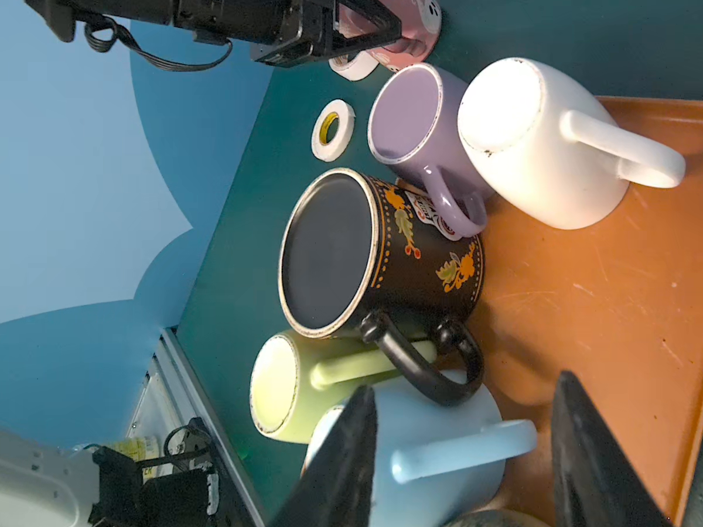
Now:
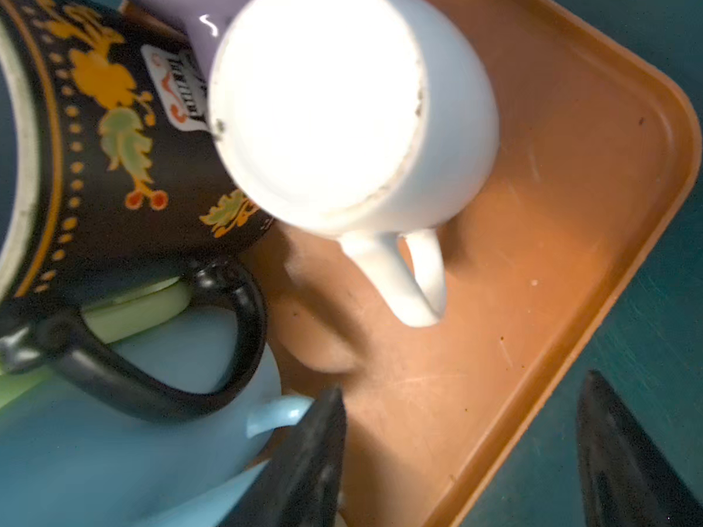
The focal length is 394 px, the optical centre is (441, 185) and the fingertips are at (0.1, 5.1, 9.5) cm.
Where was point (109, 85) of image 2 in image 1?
[396, 200]
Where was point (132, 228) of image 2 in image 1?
[408, 269]
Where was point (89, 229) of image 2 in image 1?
[393, 261]
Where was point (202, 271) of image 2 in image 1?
[441, 325]
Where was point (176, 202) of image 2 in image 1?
[424, 256]
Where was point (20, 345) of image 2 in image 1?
[367, 322]
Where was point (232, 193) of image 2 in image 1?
[450, 262]
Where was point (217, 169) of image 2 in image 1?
[440, 244]
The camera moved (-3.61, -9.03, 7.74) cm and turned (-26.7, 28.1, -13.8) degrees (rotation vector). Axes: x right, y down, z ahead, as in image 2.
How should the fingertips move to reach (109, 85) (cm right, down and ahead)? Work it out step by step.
Same point in image 1: (396, 200)
Lens distortion: small
Without the rotation = (396, 200) rotated by (26.7, -28.1, 13.8) degrees = (171, -62)
Shift in y = -62 − 85 = -147 px
Pixels from centre = -62 − 185 = -247 px
Depth = (focal length × move down − pixels from centre × move ahead) / shift = (394 × (-9.03) − (-247) × 7.74) / (-147) = (-3557.82 − (-1911.78)) / (-147) = -1646.04 / (-147) = 11.2 cm
Right of the camera ≈ -9.5 cm
Down from the camera ≈ -2.6 cm
Offset = (right, down, depth) − fingertips = (-9.5, -2.6, 11.2) − (0.1, 5.1, 9.5) = (-9.6, -7.7, 1.7) cm
Between the fingers? no
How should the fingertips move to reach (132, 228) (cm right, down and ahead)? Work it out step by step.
Same point in image 1: (408, 269)
Lens distortion: small
Without the rotation = (408, 269) rotated by (26.7, -28.1, 13.8) degrees = (182, 37)
Shift in y = 37 − 228 = -191 px
Pixels from centre = 37 − 185 = -148 px
Depth = (focal length × move down − pixels from centre × move ahead) / shift = (394 × (-9.03) − (-148) × 7.74) / (-191) = (-3557.82 − (-1145.52)) / (-191) = -2412.3 / (-191) = 12.6 cm
Right of the camera = (x − centre x) × depth / focal length = (132 − 441) × 12.6 / 394 = -9.9 cm
Down from the camera = (y − centre y) × depth / focal length = (228 − 185) × 12.6 / 394 = 1.4 cm
Offset = (right, down, depth) − fingertips = (-9.9, 1.4, 12.6) − (0.1, 5.1, 9.5) = (-10.0, -3.7, 3.1) cm
Between the fingers? no
